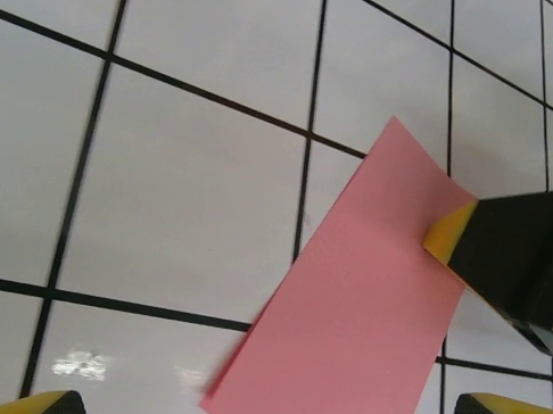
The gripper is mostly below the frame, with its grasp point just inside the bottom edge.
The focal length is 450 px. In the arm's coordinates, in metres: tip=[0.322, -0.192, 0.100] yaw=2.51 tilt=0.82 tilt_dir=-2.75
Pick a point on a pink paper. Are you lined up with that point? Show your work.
Pink paper: at (324, 382)
Going straight down, the gripper lands at: (151, 383)
Offset right in the image ≈ 0.081 m
Offset up in the image ≈ -0.002 m
Image right, in the arm's axes = (cos(yaw), sin(yaw)) = (cos(2.51), sin(2.51)) = (-0.807, 0.590)
Image up, in the arm's axes = (-sin(yaw), cos(yaw)) = (-0.590, -0.807)
Move = offset right · image right + offset up · image up = 0.081 · (-0.807, 0.590) + (-0.002) · (-0.590, -0.807) = (-0.064, 0.049) m
Target = tip + move = (0.322, -0.192) + (-0.064, 0.049) = (0.258, -0.143) m
Distance to move = √((-0.064)² + 0.049²) = 0.081 m
Lined up (within 0.02 m)? 0.081 ≥ 0.02, so no
